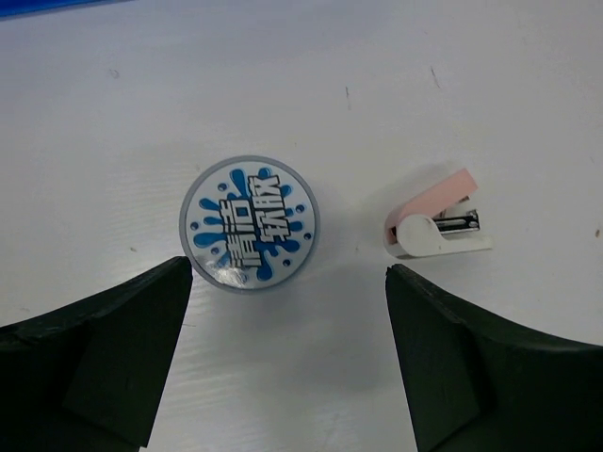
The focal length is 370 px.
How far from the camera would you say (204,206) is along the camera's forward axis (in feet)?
0.542

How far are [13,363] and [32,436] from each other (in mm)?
19

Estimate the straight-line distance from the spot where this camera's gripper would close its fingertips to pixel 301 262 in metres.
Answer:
0.019

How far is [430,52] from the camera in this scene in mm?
260

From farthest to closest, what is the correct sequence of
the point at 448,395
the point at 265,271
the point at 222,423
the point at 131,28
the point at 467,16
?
the point at 467,16 > the point at 131,28 > the point at 222,423 > the point at 265,271 > the point at 448,395

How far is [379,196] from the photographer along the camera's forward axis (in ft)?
0.804

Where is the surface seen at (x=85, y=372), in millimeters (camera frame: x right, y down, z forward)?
(-48, 31, 80)

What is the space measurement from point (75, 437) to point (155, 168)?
18.1 centimetres

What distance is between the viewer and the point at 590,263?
253mm

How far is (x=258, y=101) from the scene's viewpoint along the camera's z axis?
0.245 meters

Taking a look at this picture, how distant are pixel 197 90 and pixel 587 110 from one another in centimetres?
27.7

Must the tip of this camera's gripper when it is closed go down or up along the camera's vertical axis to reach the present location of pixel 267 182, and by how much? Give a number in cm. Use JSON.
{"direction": "up", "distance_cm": 3.8}

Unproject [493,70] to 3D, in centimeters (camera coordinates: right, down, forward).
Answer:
(13.7, -11.4, 26.3)

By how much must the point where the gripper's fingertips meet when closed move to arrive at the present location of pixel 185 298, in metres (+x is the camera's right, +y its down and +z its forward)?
(-0.041, 0.011, -0.001)

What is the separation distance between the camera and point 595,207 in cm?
25.8

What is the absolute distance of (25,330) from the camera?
0.078m

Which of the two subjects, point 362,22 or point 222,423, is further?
point 362,22

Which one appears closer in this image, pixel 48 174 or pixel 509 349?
pixel 509 349

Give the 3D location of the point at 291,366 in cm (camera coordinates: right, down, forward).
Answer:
(-0.6, 8.5, 22.9)

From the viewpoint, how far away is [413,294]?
114 mm

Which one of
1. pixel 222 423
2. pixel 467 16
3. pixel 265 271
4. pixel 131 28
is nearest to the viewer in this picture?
pixel 265 271

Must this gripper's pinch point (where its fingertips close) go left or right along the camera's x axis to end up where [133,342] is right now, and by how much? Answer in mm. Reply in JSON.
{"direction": "left", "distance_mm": 41}

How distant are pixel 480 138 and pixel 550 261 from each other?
0.317ft

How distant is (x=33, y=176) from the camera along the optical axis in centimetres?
22.7

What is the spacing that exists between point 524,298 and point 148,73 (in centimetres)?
29.0

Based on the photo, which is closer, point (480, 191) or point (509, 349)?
point (509, 349)

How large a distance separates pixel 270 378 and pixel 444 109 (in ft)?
0.698
